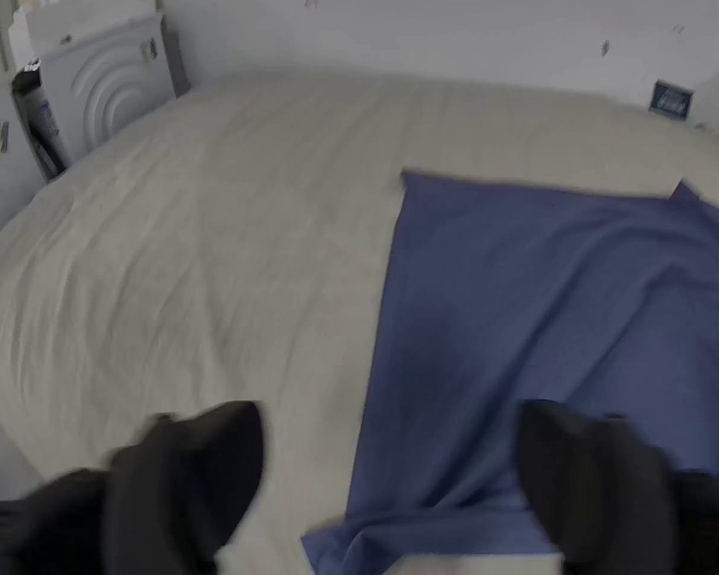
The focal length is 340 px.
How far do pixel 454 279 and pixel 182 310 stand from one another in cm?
27.9

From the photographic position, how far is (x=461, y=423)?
0.23m

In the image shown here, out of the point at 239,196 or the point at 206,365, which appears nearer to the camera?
the point at 206,365

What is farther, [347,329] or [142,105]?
[142,105]

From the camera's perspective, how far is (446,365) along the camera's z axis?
10.47 inches

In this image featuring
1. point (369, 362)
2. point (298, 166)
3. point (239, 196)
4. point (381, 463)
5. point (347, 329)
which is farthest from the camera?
point (298, 166)

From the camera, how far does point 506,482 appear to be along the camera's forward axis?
0.20 meters

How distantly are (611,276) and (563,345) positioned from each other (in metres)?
0.12

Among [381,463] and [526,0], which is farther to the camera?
[526,0]

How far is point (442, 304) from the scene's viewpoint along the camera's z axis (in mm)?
306

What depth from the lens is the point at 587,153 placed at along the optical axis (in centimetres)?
48.7

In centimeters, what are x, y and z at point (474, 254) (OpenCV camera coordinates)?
(12.1, -3.4, 34.3)

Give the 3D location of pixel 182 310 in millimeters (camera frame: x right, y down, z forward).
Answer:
(-184, 27, 325)

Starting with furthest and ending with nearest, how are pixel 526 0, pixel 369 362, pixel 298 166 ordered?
pixel 526 0 > pixel 298 166 > pixel 369 362

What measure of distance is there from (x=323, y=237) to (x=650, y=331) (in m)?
0.37

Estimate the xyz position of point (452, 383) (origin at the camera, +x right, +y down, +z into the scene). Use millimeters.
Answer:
(72, 77, 255)

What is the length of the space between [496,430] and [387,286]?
0.17 metres

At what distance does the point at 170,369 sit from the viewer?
0.920 feet

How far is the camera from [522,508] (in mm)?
183

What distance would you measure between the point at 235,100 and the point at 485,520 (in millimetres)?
1005

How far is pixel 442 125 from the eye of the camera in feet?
1.88

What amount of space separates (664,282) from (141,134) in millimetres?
1090

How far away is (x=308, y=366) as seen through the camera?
0.28 meters
